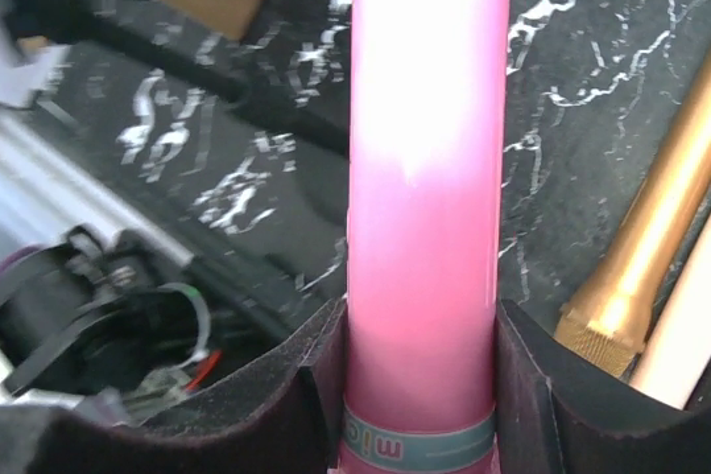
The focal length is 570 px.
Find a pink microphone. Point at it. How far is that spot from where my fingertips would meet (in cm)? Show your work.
Where the fingertips would meet: at (399, 304), depth ≈ 14.9 cm
Pink microphone: at (429, 178), depth ≈ 11.3 cm
Forward = object depth − fingertip depth = 11.3 − 14.9 = -3.6 cm
Right of the fingertips ≈ 0.8 cm
Down from the fingertips ≈ -2.9 cm
Distance = √(forward² + right² + down²) = √((-3.6)² + 0.8² + (-2.9)²) = 4.7 cm
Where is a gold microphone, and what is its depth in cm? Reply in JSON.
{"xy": [676, 178], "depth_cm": 31.1}
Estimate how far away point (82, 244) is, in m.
0.357
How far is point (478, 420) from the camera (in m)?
0.124
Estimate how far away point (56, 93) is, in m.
0.521
